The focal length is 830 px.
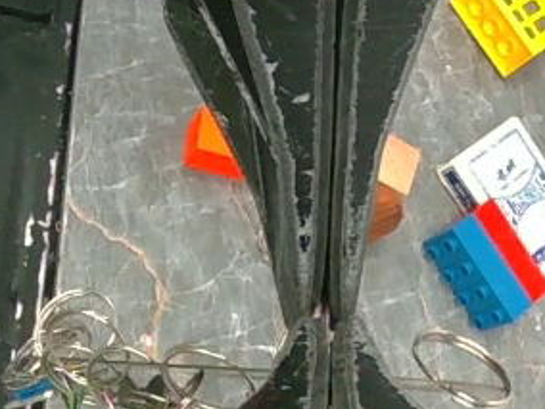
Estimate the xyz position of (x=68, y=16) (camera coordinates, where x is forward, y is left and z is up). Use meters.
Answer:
(0.437, 0.103, 0.095)

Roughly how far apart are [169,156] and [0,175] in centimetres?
8.3

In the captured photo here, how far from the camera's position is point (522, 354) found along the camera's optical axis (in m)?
0.49

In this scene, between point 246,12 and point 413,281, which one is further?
point 413,281

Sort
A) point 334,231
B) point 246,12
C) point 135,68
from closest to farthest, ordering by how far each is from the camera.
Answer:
point 246,12 → point 334,231 → point 135,68

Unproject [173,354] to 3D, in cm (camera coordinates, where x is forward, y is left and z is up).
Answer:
(39.6, 4.6, -7.1)

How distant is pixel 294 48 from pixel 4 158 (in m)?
0.30

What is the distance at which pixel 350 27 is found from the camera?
0.446 ft

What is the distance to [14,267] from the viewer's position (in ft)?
1.27

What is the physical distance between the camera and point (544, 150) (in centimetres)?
54.5

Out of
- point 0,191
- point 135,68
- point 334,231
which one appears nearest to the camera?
point 334,231

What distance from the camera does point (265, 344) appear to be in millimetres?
424

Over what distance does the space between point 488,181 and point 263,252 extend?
0.493 feet

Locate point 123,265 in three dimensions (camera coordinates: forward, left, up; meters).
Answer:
(0.408, 0.071, -0.030)

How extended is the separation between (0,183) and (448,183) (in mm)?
254

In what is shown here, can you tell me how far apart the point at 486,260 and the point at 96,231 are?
210 millimetres

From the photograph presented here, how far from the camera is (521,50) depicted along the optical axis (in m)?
0.53

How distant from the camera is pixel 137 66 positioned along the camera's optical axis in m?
0.44

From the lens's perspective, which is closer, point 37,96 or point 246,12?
point 246,12

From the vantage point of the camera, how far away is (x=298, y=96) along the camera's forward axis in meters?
0.14

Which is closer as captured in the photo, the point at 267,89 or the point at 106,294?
the point at 267,89

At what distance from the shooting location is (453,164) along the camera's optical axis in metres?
0.49

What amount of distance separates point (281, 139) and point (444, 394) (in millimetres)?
347
